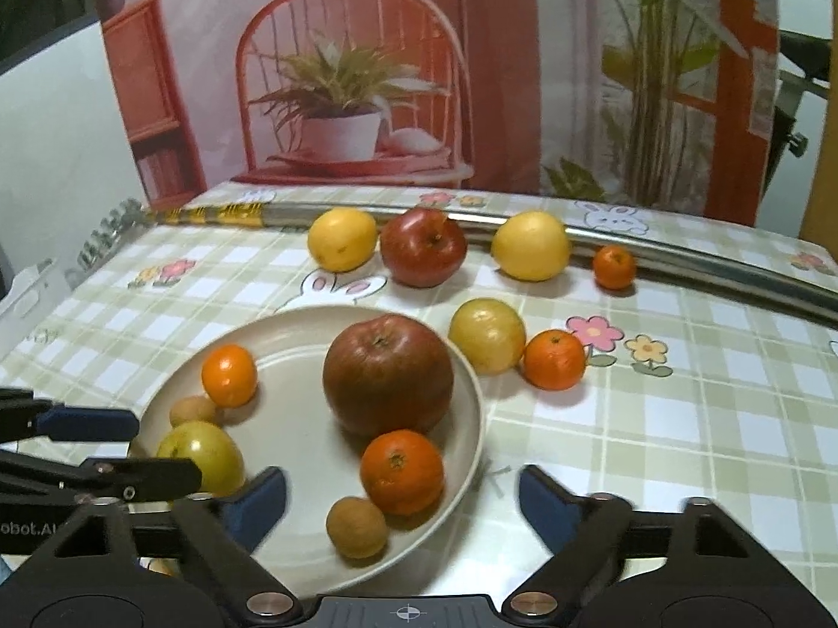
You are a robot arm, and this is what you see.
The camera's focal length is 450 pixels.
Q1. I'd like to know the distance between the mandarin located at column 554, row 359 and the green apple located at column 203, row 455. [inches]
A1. Approx. 7.6 in

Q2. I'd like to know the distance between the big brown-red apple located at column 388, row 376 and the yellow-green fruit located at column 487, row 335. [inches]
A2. Approx. 3.1 in

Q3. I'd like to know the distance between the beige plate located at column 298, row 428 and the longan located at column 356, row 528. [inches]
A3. Approx. 3.7 in

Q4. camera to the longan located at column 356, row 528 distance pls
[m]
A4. Approx. 0.172 m

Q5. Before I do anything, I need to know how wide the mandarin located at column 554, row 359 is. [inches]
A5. Approx. 1.5 in

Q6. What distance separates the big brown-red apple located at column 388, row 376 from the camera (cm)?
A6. Approx. 20.5 cm

